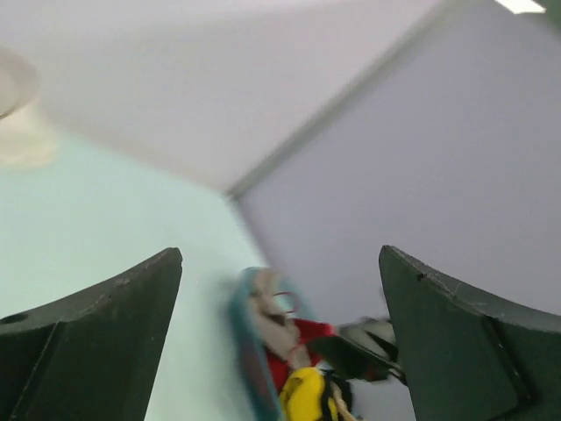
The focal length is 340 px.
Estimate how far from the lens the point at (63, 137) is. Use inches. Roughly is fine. 21 in
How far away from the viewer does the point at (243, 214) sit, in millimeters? 925 mm
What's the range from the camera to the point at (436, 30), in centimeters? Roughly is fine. 90 cm
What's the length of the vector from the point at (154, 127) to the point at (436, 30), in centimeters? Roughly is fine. 77 cm
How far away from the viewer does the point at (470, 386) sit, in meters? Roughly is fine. 0.08 m
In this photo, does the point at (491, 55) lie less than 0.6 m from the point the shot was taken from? no
